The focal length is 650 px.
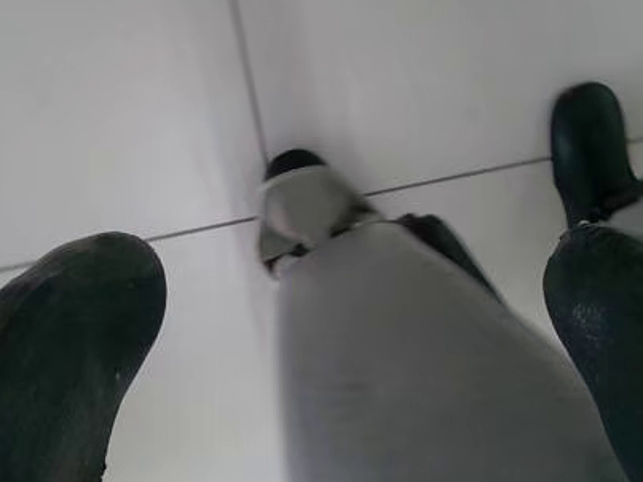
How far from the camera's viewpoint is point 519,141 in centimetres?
60.7

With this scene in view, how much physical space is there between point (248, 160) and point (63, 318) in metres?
0.519

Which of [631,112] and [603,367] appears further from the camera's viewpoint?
[631,112]

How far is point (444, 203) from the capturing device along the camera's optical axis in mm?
613

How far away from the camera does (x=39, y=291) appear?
0.245 feet

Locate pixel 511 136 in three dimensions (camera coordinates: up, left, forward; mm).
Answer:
(98, -177, 605)

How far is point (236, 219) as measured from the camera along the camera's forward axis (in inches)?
23.29

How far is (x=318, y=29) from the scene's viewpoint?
1.878ft

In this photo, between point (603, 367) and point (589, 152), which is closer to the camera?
point (603, 367)

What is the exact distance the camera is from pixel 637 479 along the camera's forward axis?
0.267ft

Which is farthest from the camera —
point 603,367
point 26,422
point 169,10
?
point 169,10

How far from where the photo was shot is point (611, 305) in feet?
0.282

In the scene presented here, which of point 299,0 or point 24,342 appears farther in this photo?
point 299,0

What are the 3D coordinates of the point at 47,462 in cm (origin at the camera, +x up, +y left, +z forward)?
(-2.3, 2.8, 6.5)

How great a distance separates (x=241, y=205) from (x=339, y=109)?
4.91 inches

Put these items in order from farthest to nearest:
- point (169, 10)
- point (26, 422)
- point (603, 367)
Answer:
1. point (169, 10)
2. point (603, 367)
3. point (26, 422)

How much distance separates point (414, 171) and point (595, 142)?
16.4 cm

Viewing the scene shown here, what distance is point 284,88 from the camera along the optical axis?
57.7 cm

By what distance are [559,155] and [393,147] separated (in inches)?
6.06

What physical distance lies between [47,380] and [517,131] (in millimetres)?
590

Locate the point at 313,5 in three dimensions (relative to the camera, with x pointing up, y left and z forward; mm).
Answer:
(210, 8, 569)

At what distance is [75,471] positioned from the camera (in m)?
0.069
